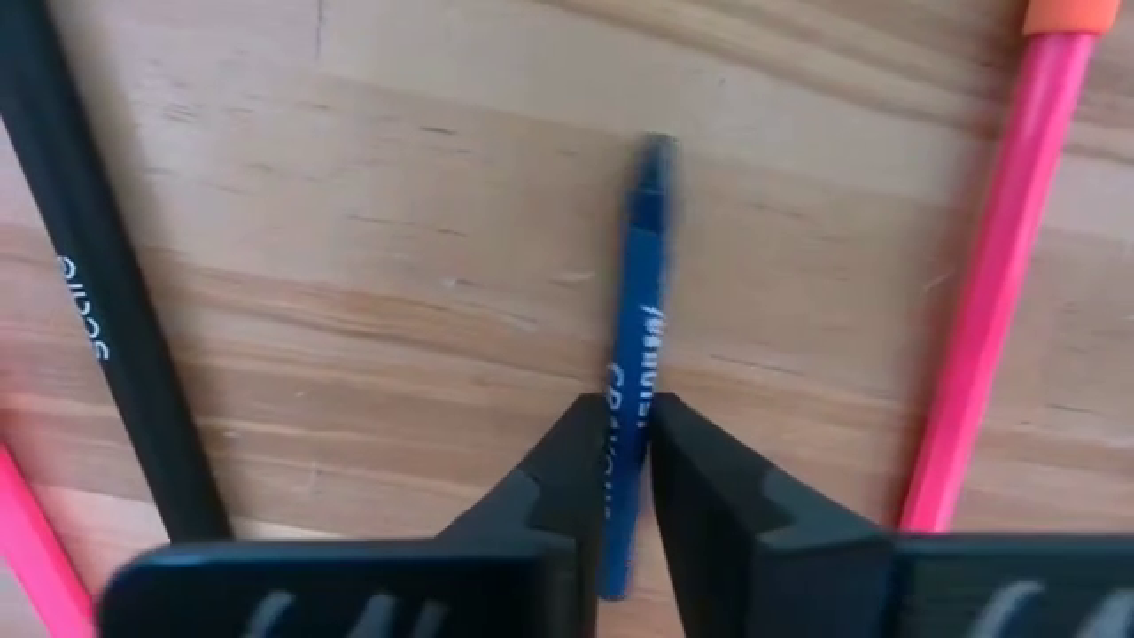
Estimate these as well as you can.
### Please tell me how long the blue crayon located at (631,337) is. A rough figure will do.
It measures roughly 9 centimeters.

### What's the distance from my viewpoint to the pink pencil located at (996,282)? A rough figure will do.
Around 10 centimeters.

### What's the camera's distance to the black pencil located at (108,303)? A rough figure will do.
The black pencil located at (108,303) sits about 9 centimeters away.

